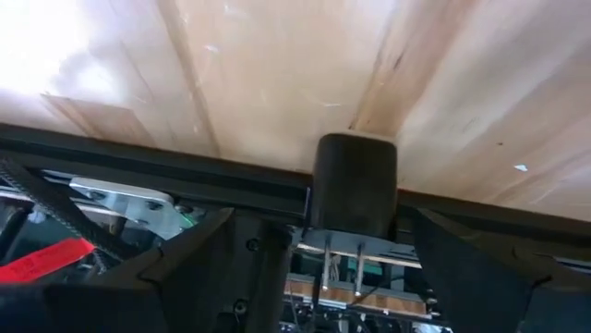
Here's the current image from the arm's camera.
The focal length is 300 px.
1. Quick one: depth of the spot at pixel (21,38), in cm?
9.2 centimeters
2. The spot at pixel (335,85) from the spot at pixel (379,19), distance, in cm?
2.5 centimeters
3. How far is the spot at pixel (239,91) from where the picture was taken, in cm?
10.1 centimeters
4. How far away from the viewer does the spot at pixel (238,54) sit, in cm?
8.6 centimeters
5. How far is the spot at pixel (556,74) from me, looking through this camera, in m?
0.078 meters
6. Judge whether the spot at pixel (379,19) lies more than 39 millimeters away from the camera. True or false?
True
